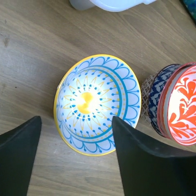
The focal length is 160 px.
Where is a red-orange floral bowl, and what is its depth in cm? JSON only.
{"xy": [188, 104], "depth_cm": 26.8}
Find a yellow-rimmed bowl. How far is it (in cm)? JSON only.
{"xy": [96, 104], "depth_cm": 23.8}
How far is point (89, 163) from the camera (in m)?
0.268
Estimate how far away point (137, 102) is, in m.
0.219
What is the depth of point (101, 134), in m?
0.223
